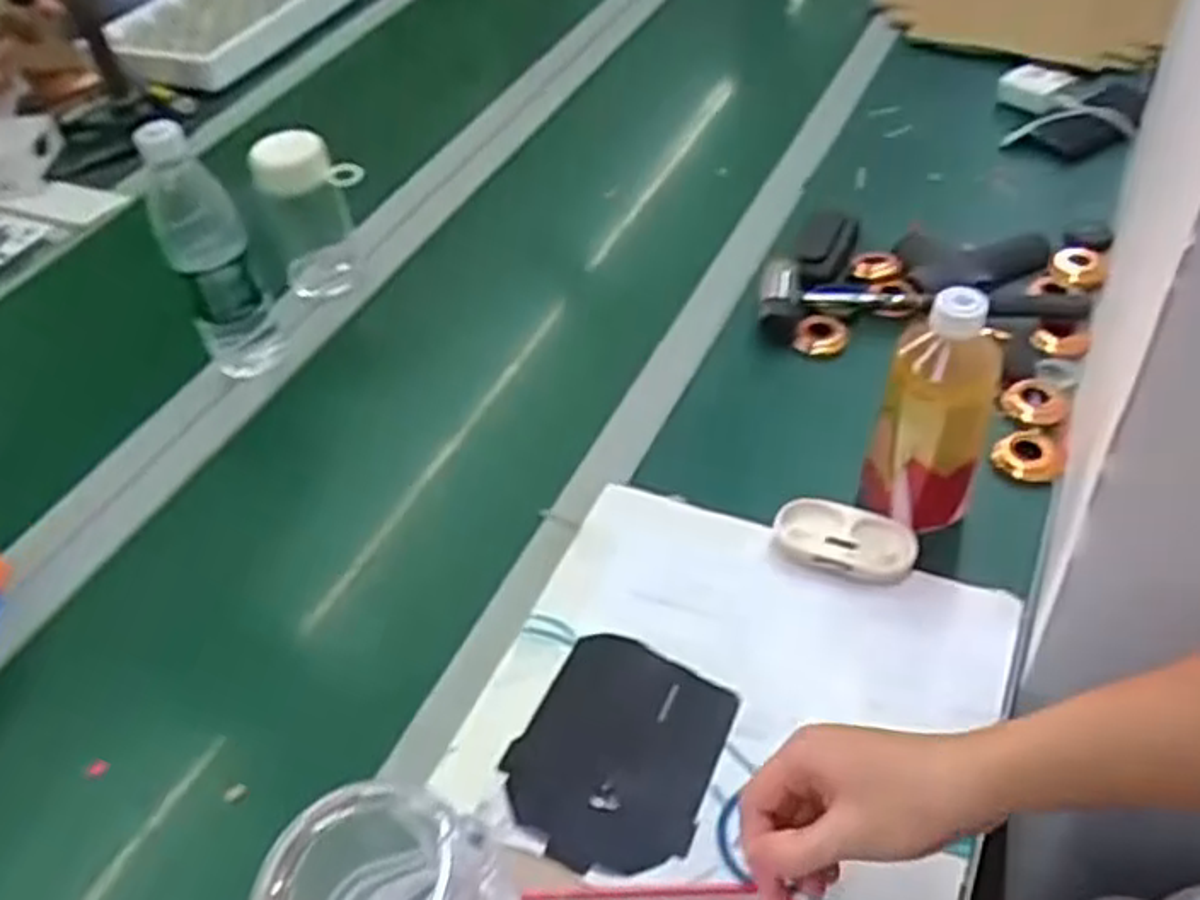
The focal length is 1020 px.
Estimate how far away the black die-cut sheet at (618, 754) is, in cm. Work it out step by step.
Endpoints: (671, 660), (564, 865)
Real size ≈ 14.4 cm
Size in pixels = √((671 - 564)² + (865 - 660)²) = 231 px
Distance = focal length · real size / size in pixels = 1020 · 14.4 / 231 = 63.6 cm
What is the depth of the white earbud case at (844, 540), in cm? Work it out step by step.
Endpoints: (773, 520), (916, 561)
Real size ≈ 10.4 cm
Size in pixels = √((916 - 773)² + (561 - 520)²) = 149 px
Distance = focal length · real size / size in pixels = 1020 · 10.4 / 149 = 71.2 cm
